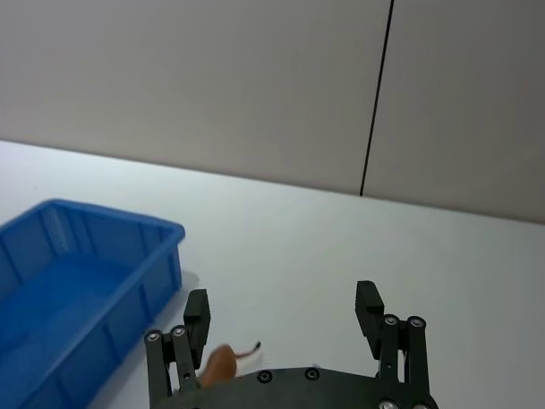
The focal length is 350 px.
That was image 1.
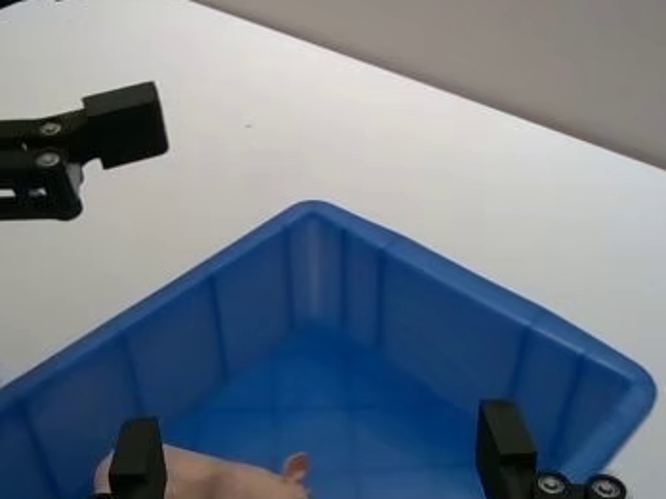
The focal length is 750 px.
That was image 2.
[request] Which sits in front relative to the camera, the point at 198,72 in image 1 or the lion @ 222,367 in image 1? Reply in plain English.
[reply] The lion @ 222,367 in image 1 is nearer.
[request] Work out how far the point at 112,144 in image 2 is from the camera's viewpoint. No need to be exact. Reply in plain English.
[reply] Roughly 182mm from the viewpoint.
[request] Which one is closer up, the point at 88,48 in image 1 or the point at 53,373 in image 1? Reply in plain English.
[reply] That's the point at 53,373 in image 1.
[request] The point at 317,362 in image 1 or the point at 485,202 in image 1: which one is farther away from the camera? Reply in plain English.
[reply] The point at 485,202 in image 1 is the more distant one.
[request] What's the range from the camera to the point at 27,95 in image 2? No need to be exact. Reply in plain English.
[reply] That's 583mm.
